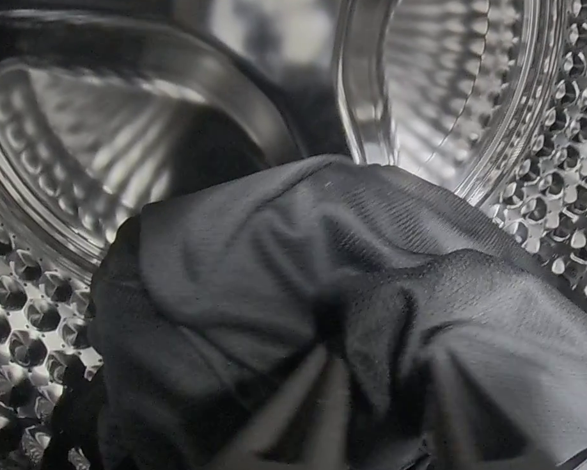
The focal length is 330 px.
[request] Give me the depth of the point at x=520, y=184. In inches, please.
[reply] About 9.1 in.
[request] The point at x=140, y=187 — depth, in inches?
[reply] About 9.1 in from the camera.
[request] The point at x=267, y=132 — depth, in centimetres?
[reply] It's about 20.7 cm away.
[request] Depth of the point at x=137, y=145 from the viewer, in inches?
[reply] That's 8.5 in.
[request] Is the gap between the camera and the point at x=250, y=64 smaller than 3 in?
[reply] No.
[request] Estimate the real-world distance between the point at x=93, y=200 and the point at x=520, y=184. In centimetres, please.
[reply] About 33.1 cm, straight-line.
